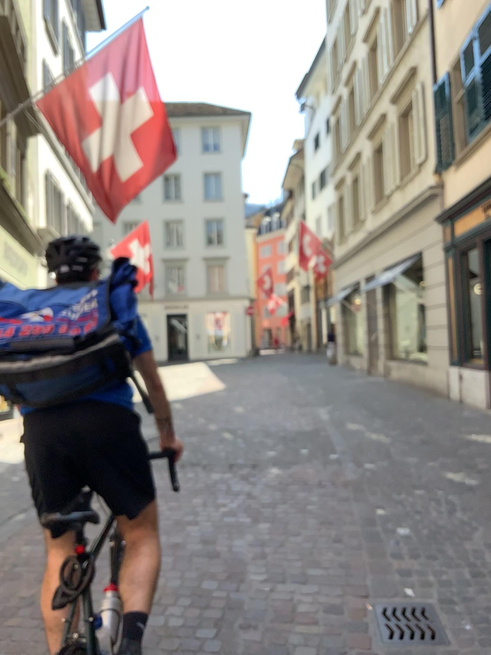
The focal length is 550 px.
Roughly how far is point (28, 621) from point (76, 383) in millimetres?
1915

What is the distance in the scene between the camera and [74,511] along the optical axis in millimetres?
1622

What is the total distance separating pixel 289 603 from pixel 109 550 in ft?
5.38

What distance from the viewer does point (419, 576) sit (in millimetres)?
3207

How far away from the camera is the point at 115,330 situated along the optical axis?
5.75ft

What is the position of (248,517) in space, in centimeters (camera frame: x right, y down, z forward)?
(1, 145, 418)

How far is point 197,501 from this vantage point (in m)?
4.56

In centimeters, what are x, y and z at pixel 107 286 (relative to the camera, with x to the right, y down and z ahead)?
(-45, -13, 179)

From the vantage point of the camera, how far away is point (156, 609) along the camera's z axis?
2.89 meters

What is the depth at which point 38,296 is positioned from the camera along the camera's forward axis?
74.6 inches

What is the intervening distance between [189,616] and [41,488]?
1.51m

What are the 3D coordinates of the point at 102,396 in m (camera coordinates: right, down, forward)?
(-0.45, 0.22, 1.72)

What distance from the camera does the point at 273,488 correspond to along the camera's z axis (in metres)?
4.84

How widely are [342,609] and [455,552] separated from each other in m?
1.04

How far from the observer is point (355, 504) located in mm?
4410

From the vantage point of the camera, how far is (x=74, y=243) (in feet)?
7.18
